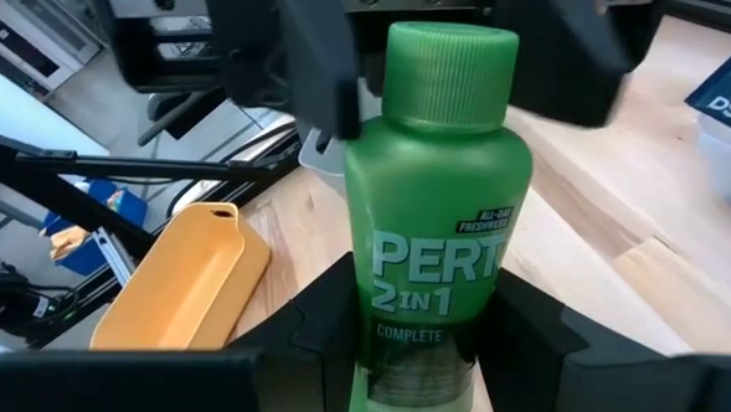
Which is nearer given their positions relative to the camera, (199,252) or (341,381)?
(341,381)

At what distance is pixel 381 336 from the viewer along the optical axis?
83 millimetres

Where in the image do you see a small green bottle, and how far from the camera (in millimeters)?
(438,225), 70 millimeters

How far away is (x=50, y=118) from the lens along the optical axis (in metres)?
3.554

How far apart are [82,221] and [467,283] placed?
64.3 cm

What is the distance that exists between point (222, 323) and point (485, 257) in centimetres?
43.7

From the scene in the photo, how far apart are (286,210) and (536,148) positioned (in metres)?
0.333

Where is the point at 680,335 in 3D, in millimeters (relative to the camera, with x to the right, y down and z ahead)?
(199, 82, 247)

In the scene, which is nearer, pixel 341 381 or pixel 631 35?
pixel 341 381

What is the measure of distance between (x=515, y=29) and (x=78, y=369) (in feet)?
0.317

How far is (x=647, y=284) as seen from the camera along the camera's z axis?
273 mm

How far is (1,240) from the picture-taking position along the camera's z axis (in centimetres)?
391.6

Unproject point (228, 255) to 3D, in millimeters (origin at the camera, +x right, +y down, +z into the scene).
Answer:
(-186, 67, 556)

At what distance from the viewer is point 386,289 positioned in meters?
0.077

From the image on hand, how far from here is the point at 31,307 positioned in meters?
0.663

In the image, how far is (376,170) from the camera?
6.9 cm

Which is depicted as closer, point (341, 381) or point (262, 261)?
point (341, 381)

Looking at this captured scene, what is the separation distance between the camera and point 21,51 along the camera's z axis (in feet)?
14.078
